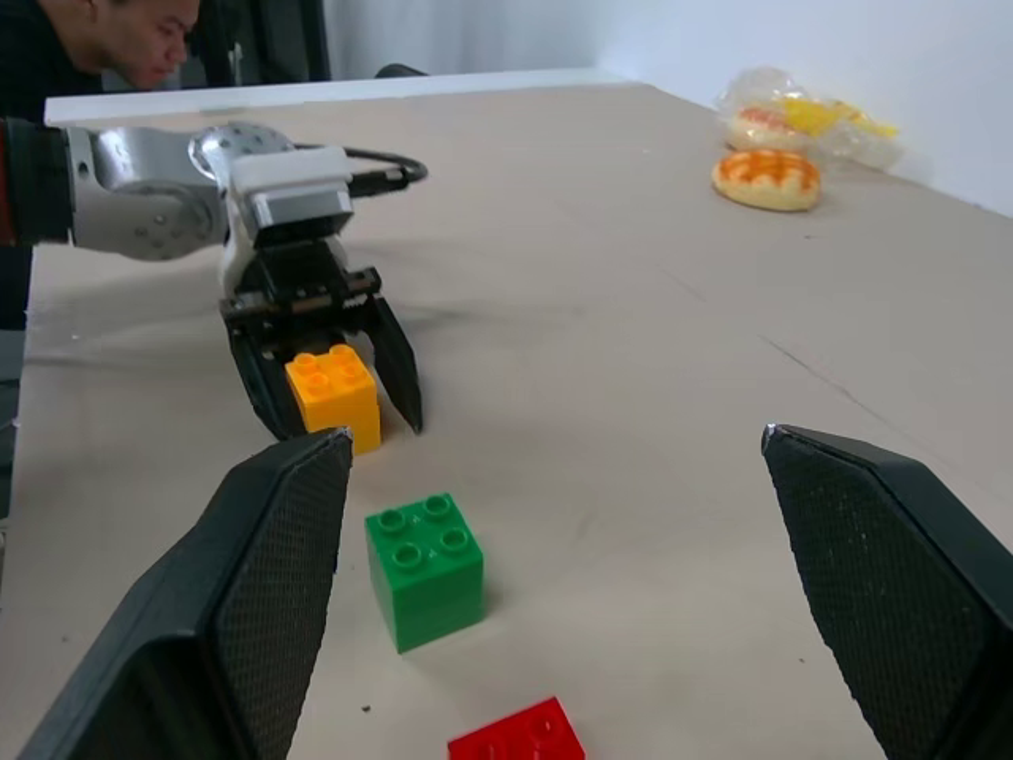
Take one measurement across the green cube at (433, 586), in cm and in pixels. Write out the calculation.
Real size ≈ 4.3 cm
Edge pixels: (404, 507), (450, 632)
Size in the image = √((450 − 404)² + (632 − 507)²) = 133 px
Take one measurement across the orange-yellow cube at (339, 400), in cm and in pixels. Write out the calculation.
Real size ≈ 3.1 cm
Edge pixels: (301, 413), (376, 388)
Size in the image = √((376 − 301)² + (413 − 388)²) = 79 px
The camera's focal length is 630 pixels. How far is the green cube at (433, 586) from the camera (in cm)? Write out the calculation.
Distance from the camera = focal length × real size ÷ size in the image = 630 × 4.3 ÷ 133 = 20.4 cm
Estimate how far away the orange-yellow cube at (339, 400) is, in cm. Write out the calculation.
Distance from the camera = focal length × real size ÷ size in the image = 630 × 3.1 ÷ 79 = 24.7 cm
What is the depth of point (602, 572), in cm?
22.8
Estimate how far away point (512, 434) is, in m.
0.29
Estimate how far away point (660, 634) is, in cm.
20.8
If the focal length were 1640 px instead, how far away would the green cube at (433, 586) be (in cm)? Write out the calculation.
Distance from the camera = focal length × real size ÷ size in the image = 1640 × 4.3 ÷ 133 = 53.0 cm
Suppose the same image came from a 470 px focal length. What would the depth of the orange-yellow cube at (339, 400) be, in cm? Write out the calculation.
Distance from the camera = focal length × real size ÷ size in the image = 470 × 3.1 ÷ 79 = 18.4 cm
